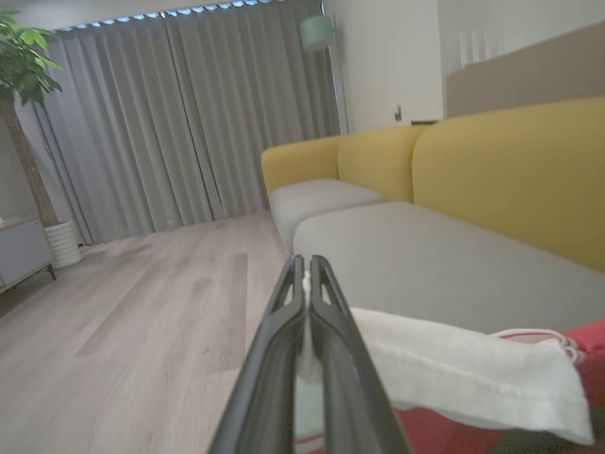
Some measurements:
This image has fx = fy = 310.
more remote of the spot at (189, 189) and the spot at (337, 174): The spot at (189, 189)
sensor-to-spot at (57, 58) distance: 2.9 m
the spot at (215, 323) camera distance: 1.3 m
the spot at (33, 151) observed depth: 2.8 m
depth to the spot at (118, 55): 2.9 m
